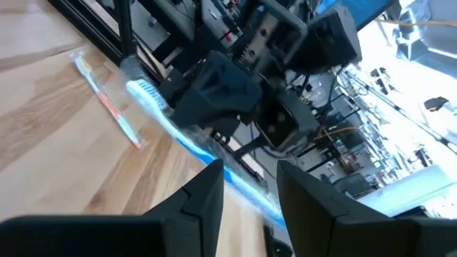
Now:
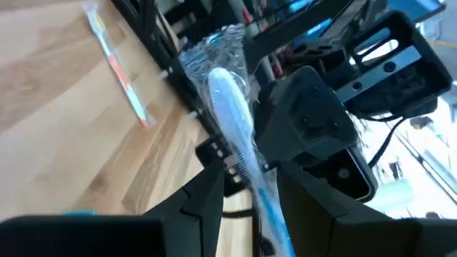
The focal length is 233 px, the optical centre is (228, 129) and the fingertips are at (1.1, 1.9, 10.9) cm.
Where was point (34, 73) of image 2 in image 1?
[33, 115]
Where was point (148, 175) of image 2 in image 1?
[146, 190]
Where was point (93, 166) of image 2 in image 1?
[92, 186]
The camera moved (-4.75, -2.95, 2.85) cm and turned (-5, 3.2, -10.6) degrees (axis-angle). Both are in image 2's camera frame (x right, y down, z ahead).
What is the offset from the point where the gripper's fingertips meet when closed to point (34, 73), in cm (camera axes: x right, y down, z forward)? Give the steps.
Same point in image 1: (33, 115)
Lens distortion: small, but the parallax is too slight for a reliable depth
Depth ≈ 24.3 cm
Right of the camera ≈ -20.5 cm
Down from the camera ≈ -5.8 cm
Offset = (right, down, depth) - fingertips = (-20.5, -5.8, 24.3) - (1.1, 1.9, 10.9) = (-21.6, -7.7, 13.4) cm
If I closed now, would that point be between the fingertips? no
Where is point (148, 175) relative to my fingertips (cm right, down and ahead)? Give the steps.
Same point in image 1: (146, 190)
Lens distortion: small
Corrected for the turn = (146, 190) rotated by (5, -3.2, 10.6) degrees = (124, 153)
Parallax in x = 124 - 148 = -24 px
Pixels from centre = 124 - 228 = -104 px
Depth = (focal length * move right - pixels from centre * move ahead) / parallax = (233 * (-4.75) - (-104) * 2.85) / (-24) = (-1106.75 - (-296.4)) / (-24) = -810.35 / (-24) = 33.8 cm
Right of the camera ≈ -11.6 cm
Down from the camera ≈ 6.9 cm
Offset = (right, down, depth) - fingertips = (-11.6, 6.9, 33.8) - (1.1, 1.9, 10.9) = (-12.7, 5.0, 22.9) cm
If I closed now, would that point be between the fingertips? no
